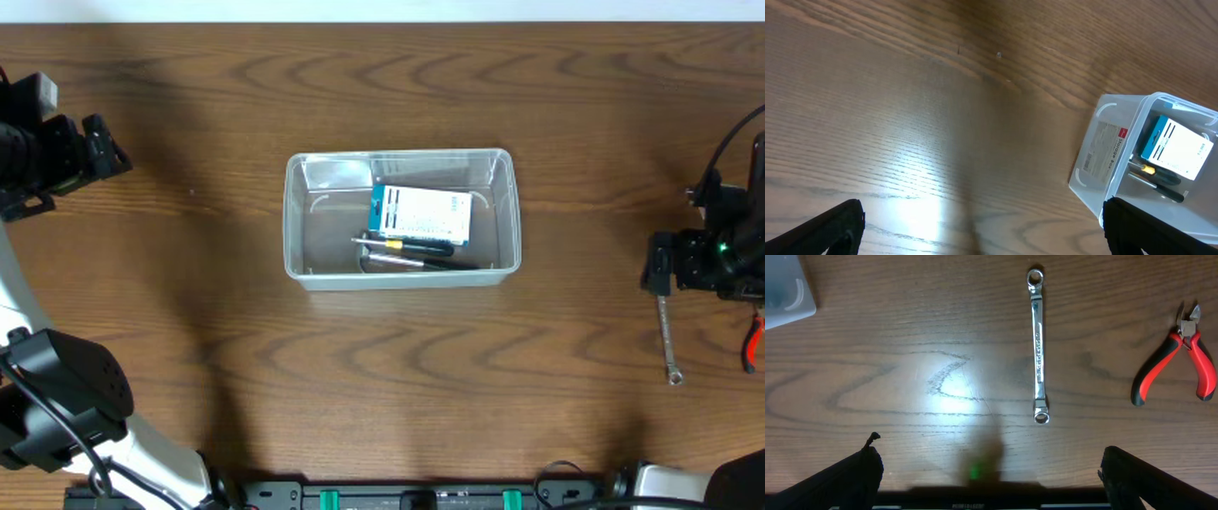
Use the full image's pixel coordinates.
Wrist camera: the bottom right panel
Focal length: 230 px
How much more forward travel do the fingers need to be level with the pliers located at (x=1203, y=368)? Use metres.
0.144 m from the fingertips.
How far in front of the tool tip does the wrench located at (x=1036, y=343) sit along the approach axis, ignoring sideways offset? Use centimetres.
The wrench located at (x=1036, y=343) is 15.9 cm ahead.
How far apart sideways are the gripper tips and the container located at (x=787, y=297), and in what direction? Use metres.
Best guess: 0.205 m left.
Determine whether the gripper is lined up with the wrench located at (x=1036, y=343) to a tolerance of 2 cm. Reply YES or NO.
NO
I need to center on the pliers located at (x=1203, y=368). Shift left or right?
Right, judging by the image.
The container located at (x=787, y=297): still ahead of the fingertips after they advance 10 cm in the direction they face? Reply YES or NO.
YES
